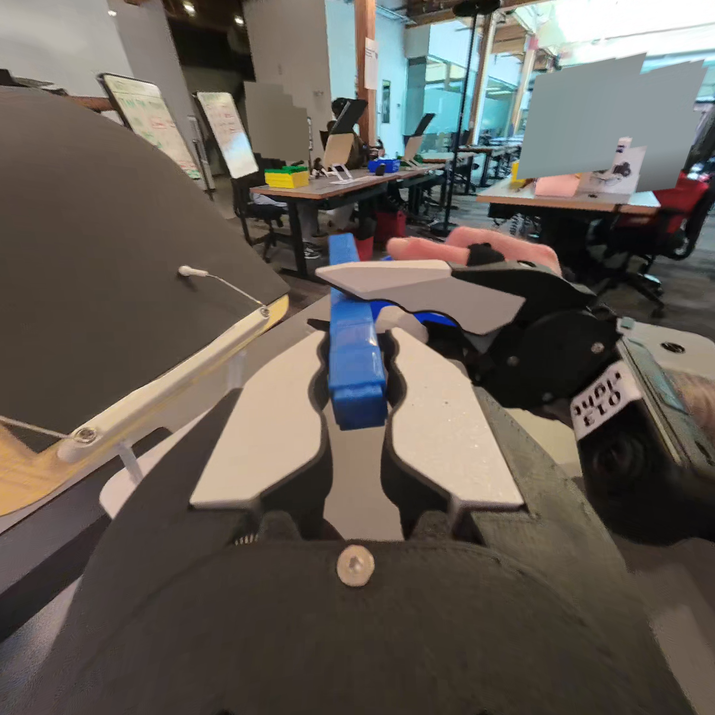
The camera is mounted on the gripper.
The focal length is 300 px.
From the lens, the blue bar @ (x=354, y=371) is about 10.8 centimeters away.
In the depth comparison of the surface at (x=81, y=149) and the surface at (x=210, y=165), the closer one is the surface at (x=81, y=149).
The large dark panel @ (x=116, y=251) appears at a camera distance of 28.5 centimeters.
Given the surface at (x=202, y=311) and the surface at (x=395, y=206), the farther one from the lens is the surface at (x=395, y=206).
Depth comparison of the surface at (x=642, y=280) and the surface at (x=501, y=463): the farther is the surface at (x=642, y=280).
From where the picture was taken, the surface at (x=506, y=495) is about 6.4 centimeters away.
